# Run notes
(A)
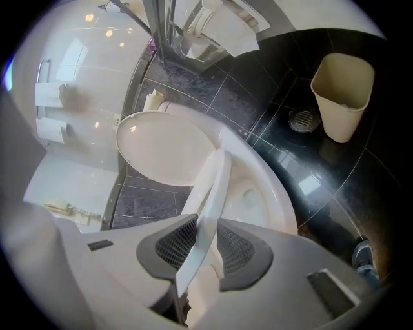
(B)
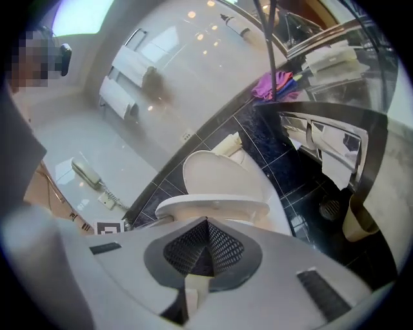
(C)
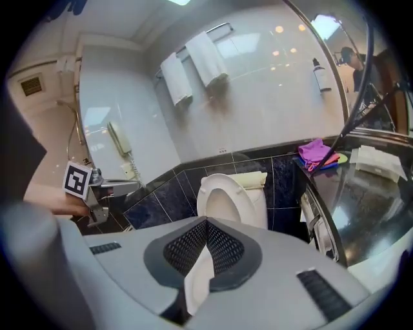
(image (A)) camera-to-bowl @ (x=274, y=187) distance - 21.5 cm.
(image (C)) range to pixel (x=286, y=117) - 37.4 cm.
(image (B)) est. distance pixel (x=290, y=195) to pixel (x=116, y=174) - 132.4 cm.
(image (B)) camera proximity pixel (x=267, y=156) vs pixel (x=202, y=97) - Pixel (x=202, y=97).
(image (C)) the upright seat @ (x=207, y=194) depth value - 54.5 cm.
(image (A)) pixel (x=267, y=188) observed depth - 22.4 cm.
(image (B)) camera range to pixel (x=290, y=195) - 69.0 cm.
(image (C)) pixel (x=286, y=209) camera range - 56.0 cm.
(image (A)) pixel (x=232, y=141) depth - 37.2 cm.
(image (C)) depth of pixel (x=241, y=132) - 51.7 cm.
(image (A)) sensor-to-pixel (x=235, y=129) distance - 69.2 cm.
